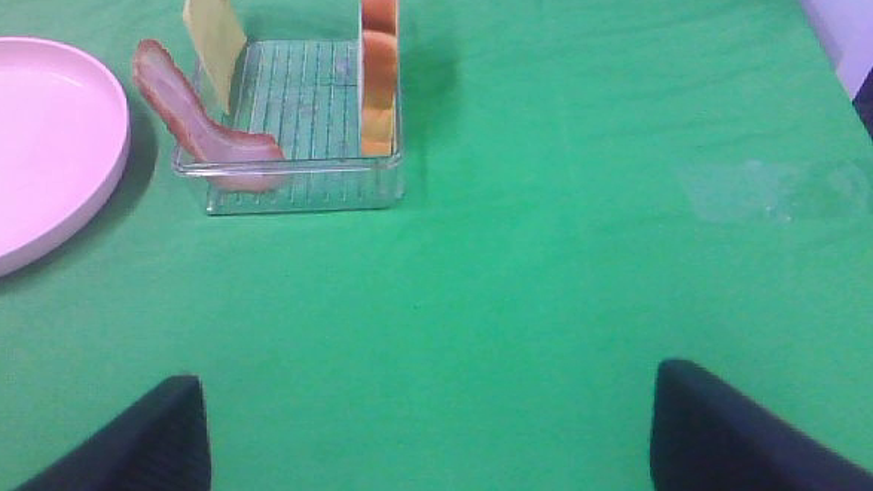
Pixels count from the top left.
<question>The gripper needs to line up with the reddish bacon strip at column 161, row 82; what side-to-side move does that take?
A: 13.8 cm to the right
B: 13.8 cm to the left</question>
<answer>B: 13.8 cm to the left</answer>
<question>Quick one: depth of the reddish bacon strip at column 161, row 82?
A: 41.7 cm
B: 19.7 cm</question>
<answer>A: 41.7 cm</answer>
